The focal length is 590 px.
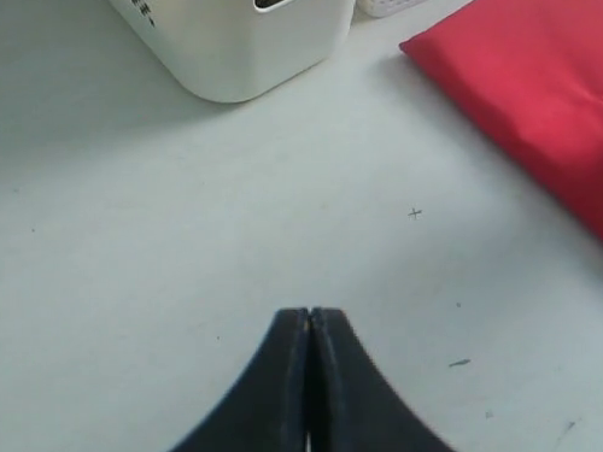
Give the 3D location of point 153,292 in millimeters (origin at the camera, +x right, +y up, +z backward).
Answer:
(-95, -42, -386)

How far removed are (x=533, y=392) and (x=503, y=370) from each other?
20 millimetres

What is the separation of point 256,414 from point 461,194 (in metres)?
0.373

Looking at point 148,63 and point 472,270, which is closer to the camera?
point 472,270

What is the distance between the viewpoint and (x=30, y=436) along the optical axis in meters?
0.344

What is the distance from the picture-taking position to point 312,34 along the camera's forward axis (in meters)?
0.439

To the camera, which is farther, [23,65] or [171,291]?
[23,65]

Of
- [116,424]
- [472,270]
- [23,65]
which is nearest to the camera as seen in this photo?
[116,424]

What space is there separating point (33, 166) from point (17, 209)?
0.114 feet

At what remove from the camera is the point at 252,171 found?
43.2 centimetres

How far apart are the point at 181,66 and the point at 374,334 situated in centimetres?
23.8

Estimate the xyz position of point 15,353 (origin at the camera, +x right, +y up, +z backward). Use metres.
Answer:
(-0.171, -0.076, -0.366)

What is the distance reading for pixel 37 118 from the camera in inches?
17.63

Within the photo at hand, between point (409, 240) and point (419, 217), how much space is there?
0.066 ft

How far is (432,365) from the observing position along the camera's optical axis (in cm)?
37.0

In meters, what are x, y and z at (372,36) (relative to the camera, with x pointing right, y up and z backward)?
(0.061, 0.163, -0.502)

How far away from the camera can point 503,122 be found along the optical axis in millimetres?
448

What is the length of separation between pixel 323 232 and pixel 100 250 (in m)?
0.150

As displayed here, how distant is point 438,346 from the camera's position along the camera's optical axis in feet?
1.232

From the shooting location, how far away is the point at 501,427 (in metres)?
0.354

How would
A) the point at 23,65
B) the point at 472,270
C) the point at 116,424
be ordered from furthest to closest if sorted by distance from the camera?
the point at 23,65 → the point at 472,270 → the point at 116,424

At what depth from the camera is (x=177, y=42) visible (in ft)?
1.342

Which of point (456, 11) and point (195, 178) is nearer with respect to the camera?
point (195, 178)
